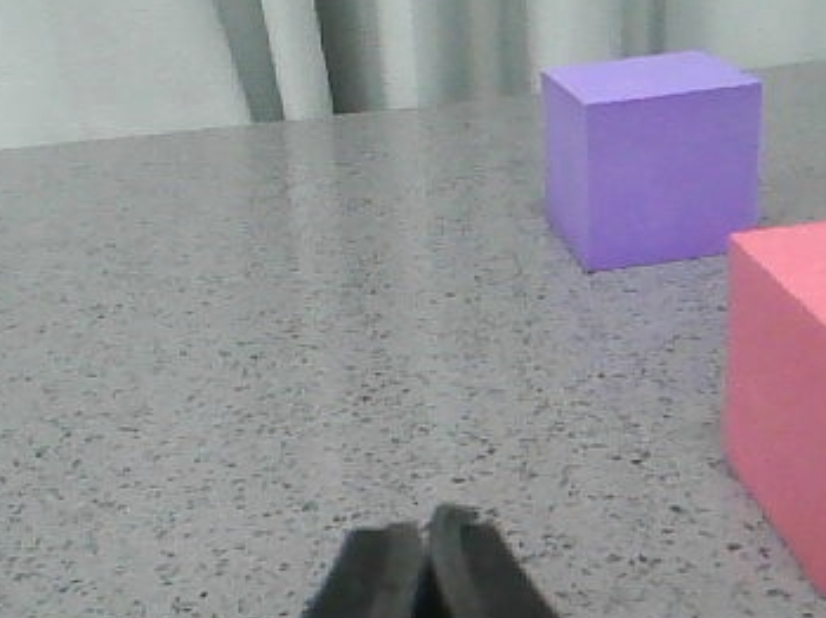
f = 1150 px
narrower than 14 centimeters, the matte purple foam cube? True or false?
True
Looking at this photo, what's the depth of the matte purple foam cube? Round it.
It's 39 centimeters away.
